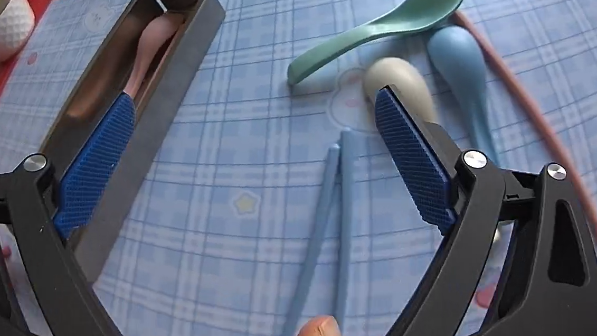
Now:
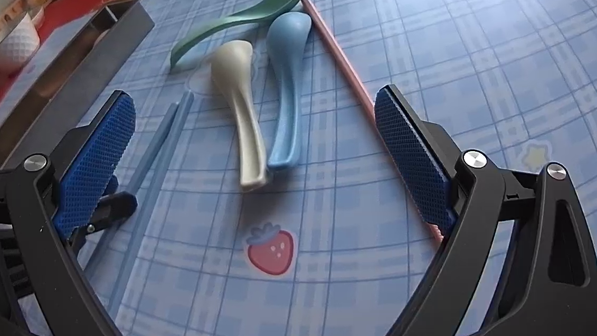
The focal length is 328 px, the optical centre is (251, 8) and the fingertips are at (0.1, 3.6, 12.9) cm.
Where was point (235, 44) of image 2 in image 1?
[392, 63]
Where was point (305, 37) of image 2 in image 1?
[481, 61]
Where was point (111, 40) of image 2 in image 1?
[186, 44]
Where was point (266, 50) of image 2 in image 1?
[432, 72]
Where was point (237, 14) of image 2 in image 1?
[376, 22]
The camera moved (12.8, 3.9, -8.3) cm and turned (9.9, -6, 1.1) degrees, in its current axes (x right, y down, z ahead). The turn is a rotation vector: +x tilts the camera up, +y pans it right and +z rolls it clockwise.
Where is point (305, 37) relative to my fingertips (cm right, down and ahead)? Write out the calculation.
Match in image 1: (481, 61)
Lens distortion: too large to triangulate
Estimated depth ≈ 22.7 cm
Right of the camera = (x − centre x) × depth / focal length = (305 − 251) × 22.7 / 328 = 3.7 cm
Down from the camera = (y − centre y) × depth / focal length = (37 − 8) × 22.7 / 328 = 2.0 cm
From the fingertips = (right, down, depth) − fingertips = (3.7, 2.0, 22.7) − (0.1, 3.6, 12.9) = (3.6, -1.6, 9.8) cm
Is that point where the fingertips would close? no
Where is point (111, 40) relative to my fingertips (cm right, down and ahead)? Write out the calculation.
Match in image 1: (186, 44)
Lens distortion: too large to triangulate
Estimated depth ≈ 33.2 cm
Right of the camera ≈ -15.3 cm
Down from the camera ≈ 3.4 cm
From the fingertips = (right, down, depth) − fingertips = (-15.3, 3.4, 33.2) − (0.1, 3.6, 12.9) = (-15.4, -0.2, 20.3) cm
Is that point where the fingertips would close? no
